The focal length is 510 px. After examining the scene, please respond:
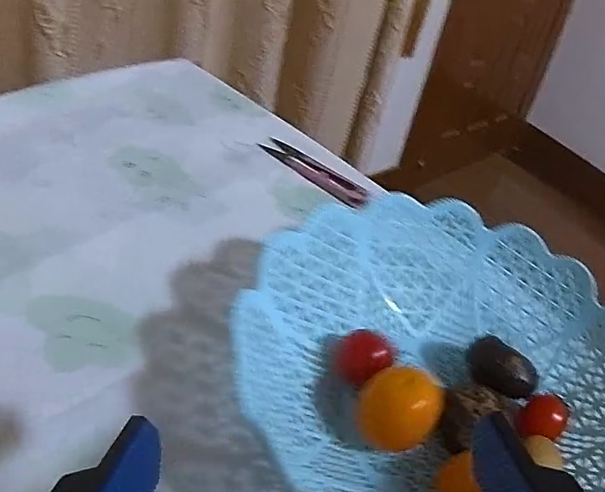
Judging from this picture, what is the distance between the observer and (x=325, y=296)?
0.844 feet

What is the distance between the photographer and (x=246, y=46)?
81.2cm

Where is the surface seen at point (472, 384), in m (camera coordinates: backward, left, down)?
(-0.234, -0.083, 0.067)

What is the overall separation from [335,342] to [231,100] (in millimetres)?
293

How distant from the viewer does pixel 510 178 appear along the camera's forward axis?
2.162 metres

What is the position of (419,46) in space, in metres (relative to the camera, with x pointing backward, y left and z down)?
(-1.333, -0.321, -0.561)

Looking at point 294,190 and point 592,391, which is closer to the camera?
point 592,391

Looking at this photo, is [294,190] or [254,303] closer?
[254,303]

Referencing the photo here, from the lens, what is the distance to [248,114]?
449 mm

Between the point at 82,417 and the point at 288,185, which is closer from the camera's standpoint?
the point at 82,417

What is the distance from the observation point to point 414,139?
164.0cm

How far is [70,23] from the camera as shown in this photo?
54.4 cm

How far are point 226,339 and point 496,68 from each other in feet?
6.026

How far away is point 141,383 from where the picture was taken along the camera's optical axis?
0.228 metres

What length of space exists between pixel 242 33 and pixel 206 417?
2.363ft

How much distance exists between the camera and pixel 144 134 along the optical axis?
39.3cm

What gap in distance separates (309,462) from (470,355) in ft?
0.351

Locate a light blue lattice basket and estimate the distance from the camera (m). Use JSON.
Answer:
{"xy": [597, 320], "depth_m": 0.254}
